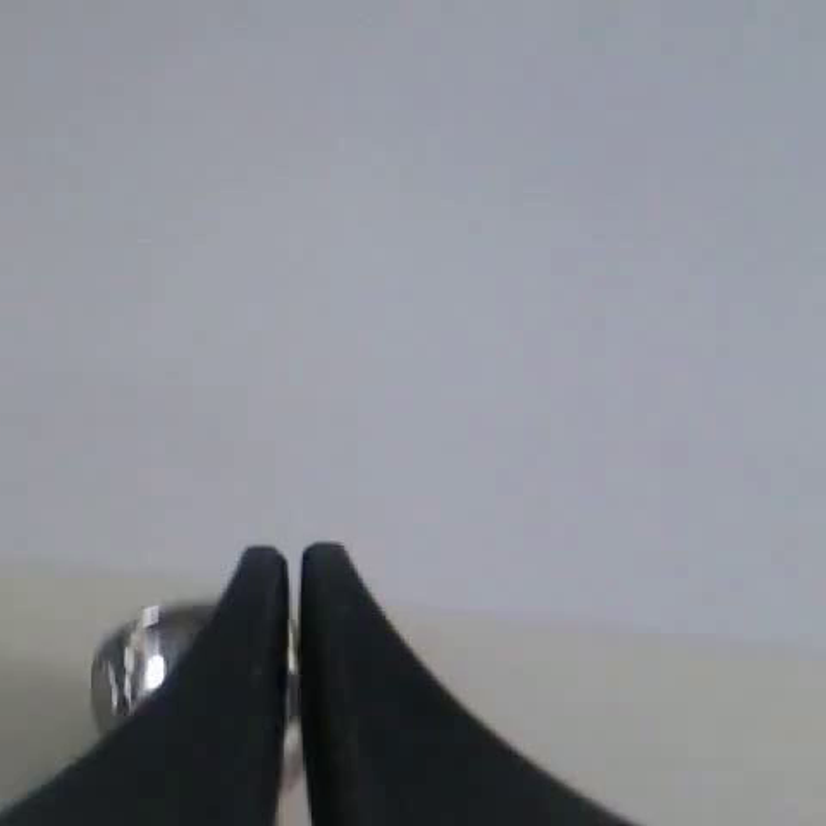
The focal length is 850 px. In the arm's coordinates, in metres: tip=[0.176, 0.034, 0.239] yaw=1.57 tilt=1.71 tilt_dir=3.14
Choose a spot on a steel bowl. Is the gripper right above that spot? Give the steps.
Steel bowl: at (140, 665)
Where the gripper would land: below the picture
Gap right in the picture ≈ -0.075 m
Gap up in the picture ≈ 0.350 m
Picture right, in the arm's axes = (cos(yaw), sin(yaw)) = (cos(1.57), sin(1.57)) = (0.001, 1.000)
Picture up, in the arm's axes = (-sin(yaw), cos(yaw)) = (-1.000, 0.001)
Move = gap right · picture right + gap up · picture up = -0.075 · (0.001, 1.000) + 0.350 · (-1.000, 0.001) = (-0.350, -0.075) m
Goal = tip + move = (0.176, 0.034) + (-0.350, -0.075) = (-0.174, -0.041) m
Distance to move = √((-0.350)² + (-0.075)²) = 0.358 m
Lined up (within 0.02 m)? 0.358 ≥ 0.02, so no
